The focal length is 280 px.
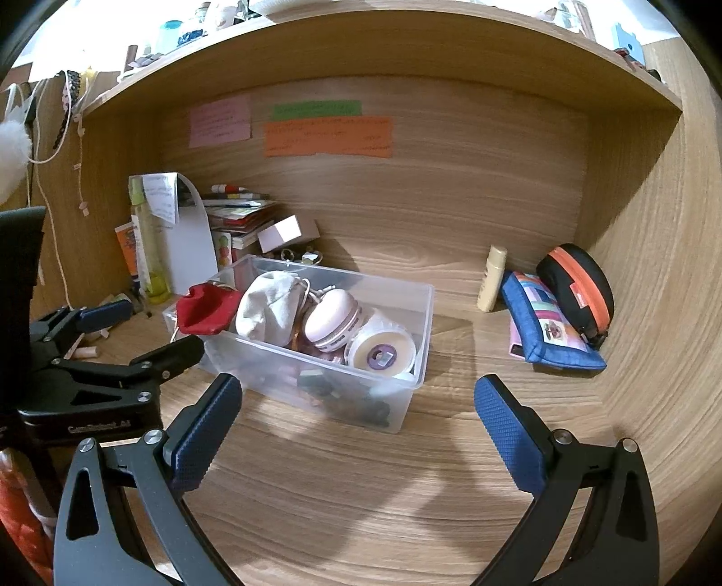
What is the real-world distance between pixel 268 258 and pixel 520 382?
0.378 meters

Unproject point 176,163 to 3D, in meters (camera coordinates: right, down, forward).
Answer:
(-0.368, -0.278, 0.432)

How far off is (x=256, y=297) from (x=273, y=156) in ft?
0.965

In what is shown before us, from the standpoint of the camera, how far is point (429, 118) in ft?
1.076

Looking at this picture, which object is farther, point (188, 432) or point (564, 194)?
point (564, 194)

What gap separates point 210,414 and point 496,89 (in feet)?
1.529

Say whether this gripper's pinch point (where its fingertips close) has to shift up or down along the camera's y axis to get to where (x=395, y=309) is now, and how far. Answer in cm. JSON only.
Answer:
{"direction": "up", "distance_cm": 2.4}

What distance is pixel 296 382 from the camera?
0.222 metres

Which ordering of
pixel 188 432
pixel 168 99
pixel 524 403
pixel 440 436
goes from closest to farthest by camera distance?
pixel 188 432
pixel 440 436
pixel 524 403
pixel 168 99

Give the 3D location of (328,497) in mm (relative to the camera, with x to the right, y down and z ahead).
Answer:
(-21, 149, 170)

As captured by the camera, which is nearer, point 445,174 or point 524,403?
point 524,403

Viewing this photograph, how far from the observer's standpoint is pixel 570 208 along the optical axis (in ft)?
1.072

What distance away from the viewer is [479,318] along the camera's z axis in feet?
1.266

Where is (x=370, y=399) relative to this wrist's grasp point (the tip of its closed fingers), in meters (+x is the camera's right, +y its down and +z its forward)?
(0.009, 0.041, 0.077)

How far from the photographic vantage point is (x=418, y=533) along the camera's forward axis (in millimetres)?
142

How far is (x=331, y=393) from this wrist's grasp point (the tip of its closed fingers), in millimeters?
98

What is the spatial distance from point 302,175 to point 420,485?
0.437 m

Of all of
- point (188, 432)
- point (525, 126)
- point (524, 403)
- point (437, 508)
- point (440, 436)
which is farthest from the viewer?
point (525, 126)

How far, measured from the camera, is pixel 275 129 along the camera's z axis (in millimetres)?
377

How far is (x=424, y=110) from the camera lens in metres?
0.323

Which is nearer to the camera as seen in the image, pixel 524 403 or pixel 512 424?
pixel 512 424

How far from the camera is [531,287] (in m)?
0.327

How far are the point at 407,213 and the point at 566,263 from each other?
0.245 meters

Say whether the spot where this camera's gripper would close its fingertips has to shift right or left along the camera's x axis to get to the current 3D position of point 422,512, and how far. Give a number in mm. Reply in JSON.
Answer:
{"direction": "right", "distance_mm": 48}

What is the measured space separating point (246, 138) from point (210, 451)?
0.478m

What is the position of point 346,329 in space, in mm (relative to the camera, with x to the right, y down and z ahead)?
(-9, 27, 250)

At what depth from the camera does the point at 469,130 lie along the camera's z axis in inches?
12.68
